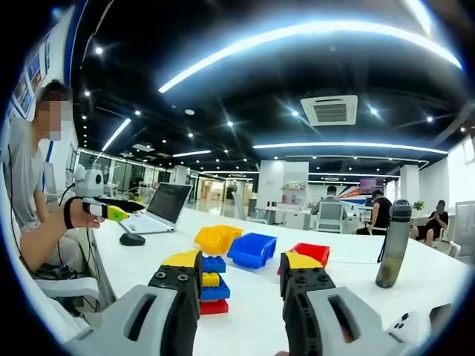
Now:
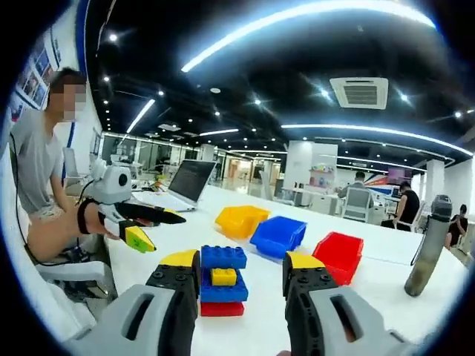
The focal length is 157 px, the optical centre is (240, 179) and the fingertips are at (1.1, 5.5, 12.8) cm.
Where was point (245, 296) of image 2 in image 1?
[227, 294]
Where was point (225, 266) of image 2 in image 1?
[209, 271]
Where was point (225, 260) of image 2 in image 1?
[209, 266]
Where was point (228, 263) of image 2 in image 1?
[211, 269]
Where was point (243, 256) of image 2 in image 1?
[223, 263]
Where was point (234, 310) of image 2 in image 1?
[219, 307]
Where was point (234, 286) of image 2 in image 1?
[218, 287]
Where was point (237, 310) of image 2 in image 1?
[221, 307]
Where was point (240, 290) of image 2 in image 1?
[223, 289]
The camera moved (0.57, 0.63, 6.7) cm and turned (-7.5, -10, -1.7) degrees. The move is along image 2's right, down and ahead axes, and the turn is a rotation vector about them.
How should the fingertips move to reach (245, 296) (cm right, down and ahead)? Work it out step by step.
In image 1: (227, 294)
Lens distortion: too large to triangulate
Estimated depth ~ 16.4 cm
Right of the camera ~ 0.6 cm
Down from the camera ~ 15.5 cm
From the fingertips = (right, down, depth) - fingertips = (0.6, 15.5, 16.4) - (1.1, 5.5, 12.8) = (-0.5, 10.0, 3.6) cm
Between the fingers? no
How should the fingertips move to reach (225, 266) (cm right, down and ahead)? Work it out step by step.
In image 1: (209, 271)
Lens distortion: too large to triangulate
Estimated depth ~ 19.3 cm
Right of the camera ~ -2.1 cm
Down from the camera ~ 12.2 cm
From the fingertips = (right, down, depth) - fingertips = (-2.1, 12.2, 19.3) - (1.1, 5.5, 12.8) = (-3.2, 6.7, 6.5) cm
Between the fingers? no
